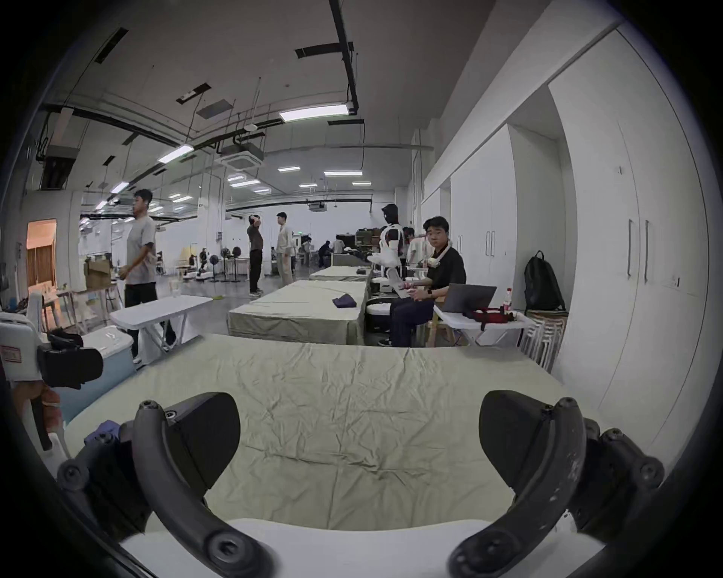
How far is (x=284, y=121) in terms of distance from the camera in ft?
9.71

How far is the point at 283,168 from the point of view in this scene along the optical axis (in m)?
6.63

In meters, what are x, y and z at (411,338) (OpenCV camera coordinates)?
(0.405, 0.405, 1.697)

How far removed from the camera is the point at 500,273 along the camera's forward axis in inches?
69.16

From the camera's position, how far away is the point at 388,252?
2.38m

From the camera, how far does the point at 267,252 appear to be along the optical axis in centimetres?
712.9

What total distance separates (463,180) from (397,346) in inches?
96.05

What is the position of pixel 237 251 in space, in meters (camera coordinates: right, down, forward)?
(-3.916, -1.210, 5.918)

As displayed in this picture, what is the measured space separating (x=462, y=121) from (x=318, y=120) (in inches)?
168.39

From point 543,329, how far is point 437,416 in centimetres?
122.1

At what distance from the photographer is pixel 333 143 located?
18.340 ft

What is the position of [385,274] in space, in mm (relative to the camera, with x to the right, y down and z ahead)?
(290, -190, 2597)

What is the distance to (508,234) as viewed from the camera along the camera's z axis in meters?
1.61

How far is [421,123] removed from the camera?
5.27 meters

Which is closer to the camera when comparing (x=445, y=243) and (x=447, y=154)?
(x=445, y=243)

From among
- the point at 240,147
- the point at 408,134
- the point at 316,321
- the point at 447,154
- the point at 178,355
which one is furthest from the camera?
the point at 408,134

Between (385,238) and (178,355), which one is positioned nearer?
(178,355)

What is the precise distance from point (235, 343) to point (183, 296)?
1.889 feet

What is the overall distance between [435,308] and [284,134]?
711.0cm

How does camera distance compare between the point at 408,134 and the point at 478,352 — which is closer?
the point at 478,352

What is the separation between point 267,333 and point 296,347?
65.9 centimetres

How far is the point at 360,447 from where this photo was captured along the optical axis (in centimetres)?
49.0

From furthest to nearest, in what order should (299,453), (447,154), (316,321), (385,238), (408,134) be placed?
(408,134), (447,154), (385,238), (316,321), (299,453)
